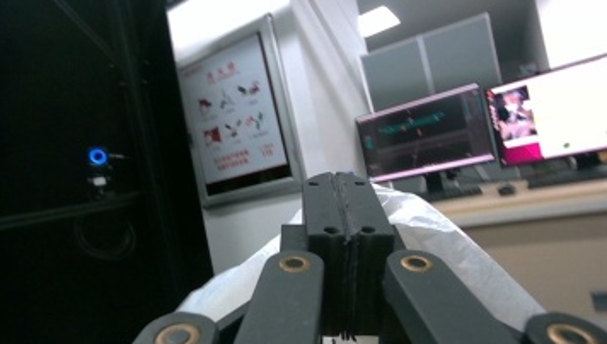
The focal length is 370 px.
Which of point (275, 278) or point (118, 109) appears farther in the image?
point (118, 109)

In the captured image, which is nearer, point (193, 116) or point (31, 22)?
point (31, 22)

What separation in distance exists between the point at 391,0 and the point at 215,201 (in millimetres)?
2713

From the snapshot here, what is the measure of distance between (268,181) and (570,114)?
3.982 ft

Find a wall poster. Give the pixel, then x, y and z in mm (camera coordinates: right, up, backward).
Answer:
(236,116), at (-304, 251, -1685)

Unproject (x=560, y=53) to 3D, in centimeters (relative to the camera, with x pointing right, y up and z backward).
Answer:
(231.1, 106.7, -334.2)

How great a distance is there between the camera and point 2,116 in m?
1.248

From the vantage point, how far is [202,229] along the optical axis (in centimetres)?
155.7

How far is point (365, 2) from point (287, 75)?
228.1cm

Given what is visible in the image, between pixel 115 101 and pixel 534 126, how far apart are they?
173.4 centimetres

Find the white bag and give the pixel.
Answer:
(440, 251)

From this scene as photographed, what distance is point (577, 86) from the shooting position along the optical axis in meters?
1.368

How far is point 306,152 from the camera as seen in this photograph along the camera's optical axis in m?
1.562

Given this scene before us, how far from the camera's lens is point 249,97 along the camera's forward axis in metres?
1.642

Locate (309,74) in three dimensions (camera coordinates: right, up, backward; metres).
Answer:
(0.025, 0.406, -1.547)

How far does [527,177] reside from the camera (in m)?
1.498

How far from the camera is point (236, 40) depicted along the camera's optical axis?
1.641 meters

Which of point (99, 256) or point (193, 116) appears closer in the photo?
point (99, 256)

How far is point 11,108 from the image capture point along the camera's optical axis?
1.271m
